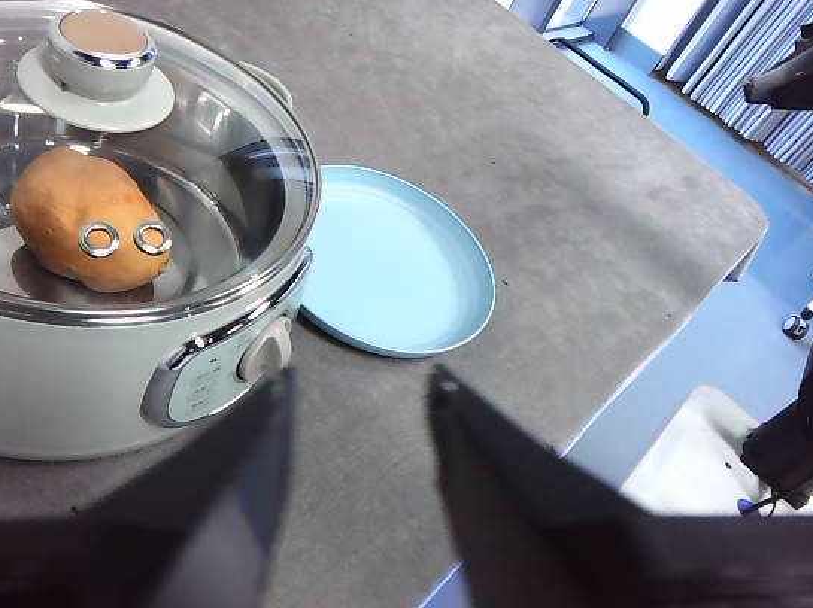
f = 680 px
(1) For the potato seen at (x=85, y=219), is its width over 6 cm?
Solution: yes
